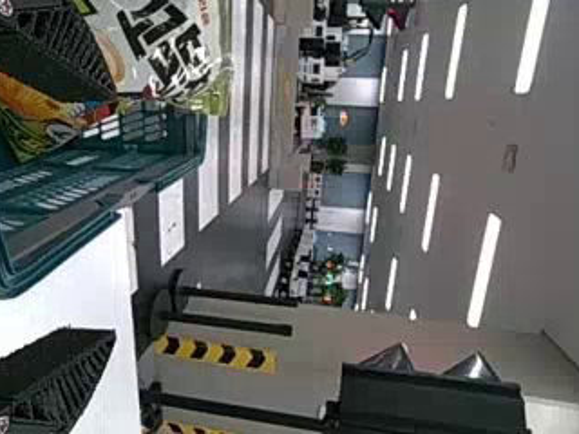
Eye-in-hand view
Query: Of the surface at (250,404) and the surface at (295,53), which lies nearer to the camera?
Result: The surface at (250,404).
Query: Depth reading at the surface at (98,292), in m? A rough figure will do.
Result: 0.5m.
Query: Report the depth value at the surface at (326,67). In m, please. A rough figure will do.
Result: 9.3m.
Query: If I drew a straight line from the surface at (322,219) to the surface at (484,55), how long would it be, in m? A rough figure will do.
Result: 9.4m.
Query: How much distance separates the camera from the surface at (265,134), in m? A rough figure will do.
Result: 5.9m.
